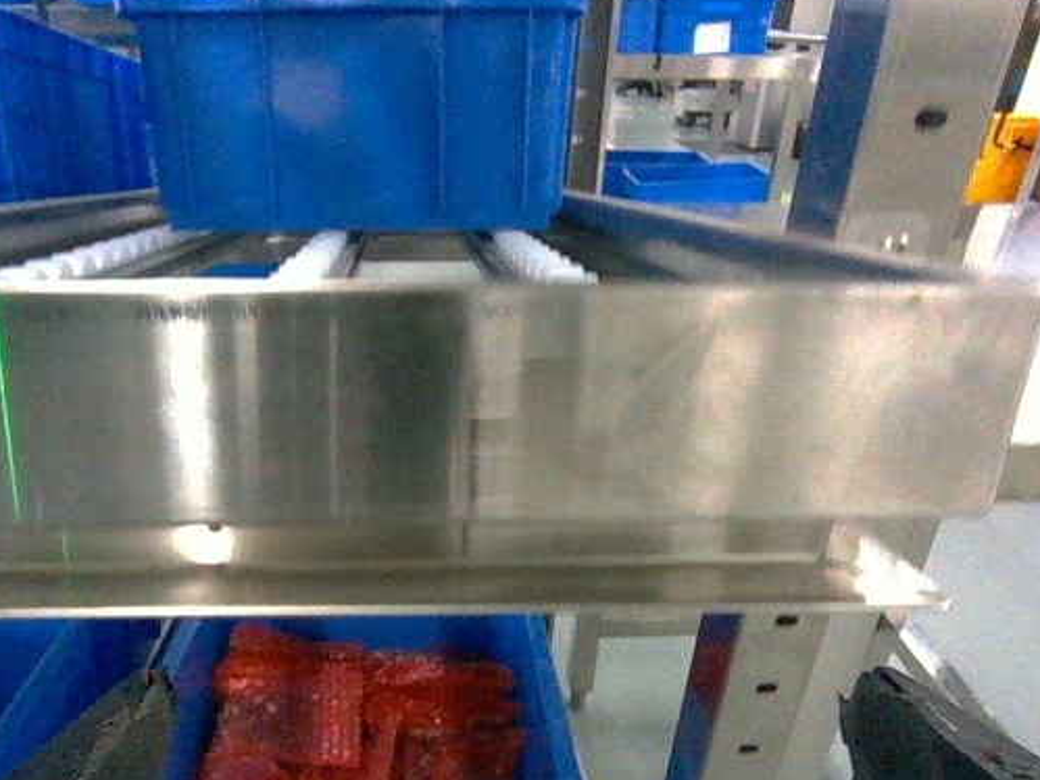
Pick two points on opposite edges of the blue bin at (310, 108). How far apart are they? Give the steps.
Real span ≈ 31.4 cm
Endpoints: (153, 108), (567, 108)
Span in pixels = 567 - 153 = 414 px
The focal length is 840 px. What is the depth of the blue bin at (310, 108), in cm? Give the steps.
Distance from the camera = focal length * real span / span in pixels = 840 * 31.4 / 414 = 63.7 cm
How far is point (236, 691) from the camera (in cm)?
81.4
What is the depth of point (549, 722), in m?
0.670
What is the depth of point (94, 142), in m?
0.872
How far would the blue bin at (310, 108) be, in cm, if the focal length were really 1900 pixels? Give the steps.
Distance from the camera = focal length * real span / span in pixels = 1900 * 31.4 / 414 = 144.1 cm
